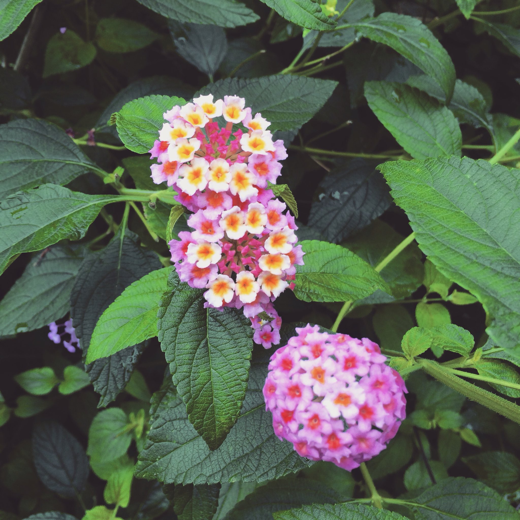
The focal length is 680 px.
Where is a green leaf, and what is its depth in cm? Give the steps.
Position in the image: (205, 358)
Endpoints: (174, 271), (222, 441)
Size in the image = sqrt((222 - 174)^2 + (441 - 271)^2) = 177 px
Actual size ≈ 3.9 cm
Distance from the camera = focal length * actual size / size in the image = 680 * 3.9 / 177 = 15.0 cm
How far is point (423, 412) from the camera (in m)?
0.221
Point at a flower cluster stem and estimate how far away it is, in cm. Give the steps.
Position in the image: (371, 486)
Endpoints: (361, 462), (380, 508)
Size in the image = sqrt((380 - 361)^2 + (508 - 462)^2) = 50 px
Actual size ≈ 1.3 cm
Distance from the camera = focal length * actual size / size in the image = 680 * 1.3 / 50 = 17.7 cm
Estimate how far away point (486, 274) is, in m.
0.138
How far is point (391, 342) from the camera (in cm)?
20.9
